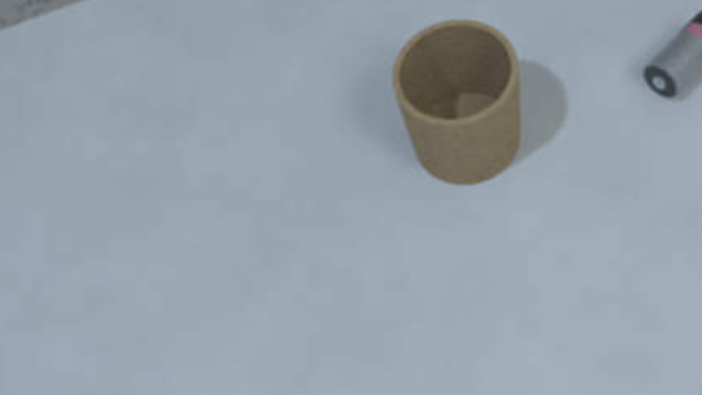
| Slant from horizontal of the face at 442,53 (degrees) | 89 |
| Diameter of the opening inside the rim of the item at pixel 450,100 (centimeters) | 6.0 |
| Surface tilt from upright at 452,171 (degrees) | 1 |
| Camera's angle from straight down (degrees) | 31 |
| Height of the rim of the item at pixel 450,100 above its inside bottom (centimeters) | 6.3 |
